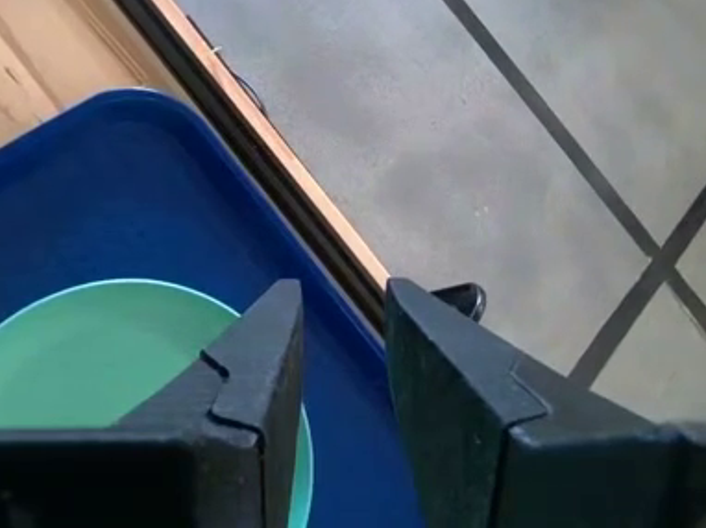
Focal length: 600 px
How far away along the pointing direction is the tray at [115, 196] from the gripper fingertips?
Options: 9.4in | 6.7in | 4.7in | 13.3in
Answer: 13.3in
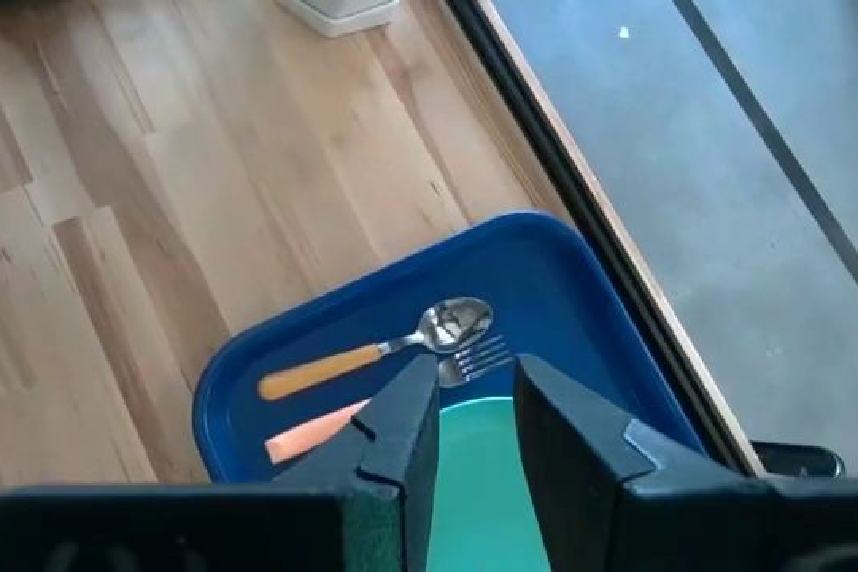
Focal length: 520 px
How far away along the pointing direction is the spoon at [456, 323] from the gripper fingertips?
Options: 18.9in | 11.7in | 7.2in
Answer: 11.7in
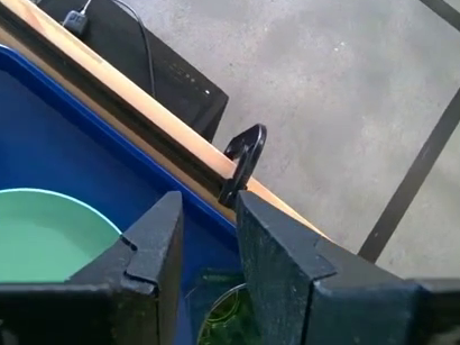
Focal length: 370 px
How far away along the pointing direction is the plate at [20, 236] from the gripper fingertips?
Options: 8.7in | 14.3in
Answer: 8.7in
